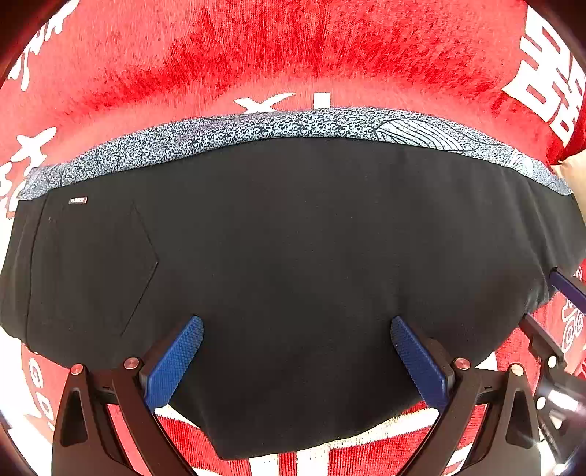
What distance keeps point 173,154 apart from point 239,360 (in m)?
0.15

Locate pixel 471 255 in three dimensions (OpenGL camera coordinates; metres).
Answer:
(0.119, -0.005, -0.118)

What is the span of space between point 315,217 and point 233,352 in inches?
3.51

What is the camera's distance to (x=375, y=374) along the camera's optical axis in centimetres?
10.3

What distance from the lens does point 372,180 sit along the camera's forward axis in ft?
0.43

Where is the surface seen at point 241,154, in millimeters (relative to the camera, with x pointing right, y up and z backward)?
(-36, 64, -142)

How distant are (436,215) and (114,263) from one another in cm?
22.4

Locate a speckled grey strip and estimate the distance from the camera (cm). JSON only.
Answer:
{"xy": [256, 126], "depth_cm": 14.1}

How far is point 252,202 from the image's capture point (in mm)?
133

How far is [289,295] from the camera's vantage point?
0.12 meters

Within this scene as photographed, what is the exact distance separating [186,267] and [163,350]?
5.9 centimetres

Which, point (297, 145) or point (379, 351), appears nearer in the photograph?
point (379, 351)

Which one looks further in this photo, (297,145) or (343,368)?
(297,145)

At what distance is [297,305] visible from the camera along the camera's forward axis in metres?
0.12

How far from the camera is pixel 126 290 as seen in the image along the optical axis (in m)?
0.12

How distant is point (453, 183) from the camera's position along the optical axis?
0.13m

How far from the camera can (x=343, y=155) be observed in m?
0.14

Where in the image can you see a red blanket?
(256, 47)
